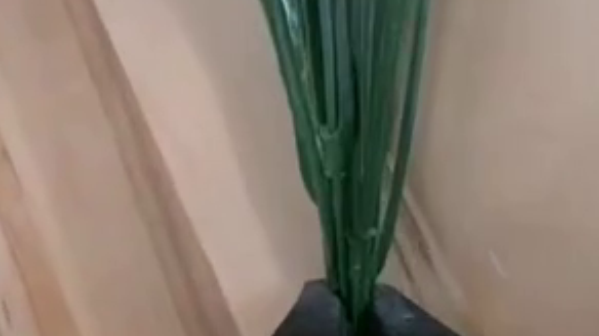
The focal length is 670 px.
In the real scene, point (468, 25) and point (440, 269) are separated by 0.035 meters, point to point.
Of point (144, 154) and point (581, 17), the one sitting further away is point (144, 154).
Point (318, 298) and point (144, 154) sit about 0.048 meters from each other.
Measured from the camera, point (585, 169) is 0.086 meters away.
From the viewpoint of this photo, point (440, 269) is 0.097 meters away.
